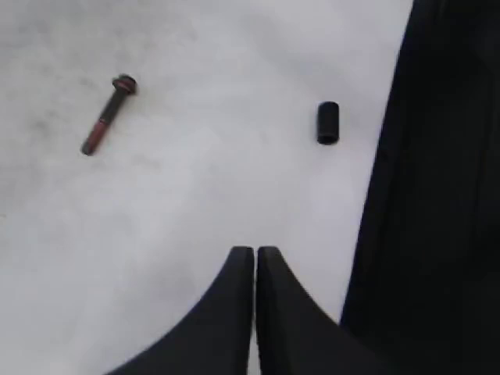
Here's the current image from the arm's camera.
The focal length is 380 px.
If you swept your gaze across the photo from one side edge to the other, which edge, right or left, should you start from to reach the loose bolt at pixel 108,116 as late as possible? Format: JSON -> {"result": "right"}
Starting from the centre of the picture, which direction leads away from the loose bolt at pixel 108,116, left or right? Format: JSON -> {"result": "right"}
